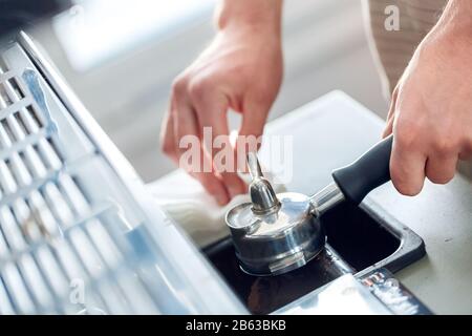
### How far back from the lens is the white cloth?
0.827 m

### What's the camera's distance to the point at (259, 8)?
0.980 m

### Depth ordering question: the point at (421, 156) in front of the point at (382, 6) relative to the camera? True or false?
true

### Measure the straight-line distance from the white cloth located at (196, 206) to the point at (259, 8).
0.237 m

### Tell me the distance from the viewpoint to the point at (319, 200).
0.722 m

### Estimate the distance that separates the point at (421, 156) and the point at (382, 6).
0.265 m

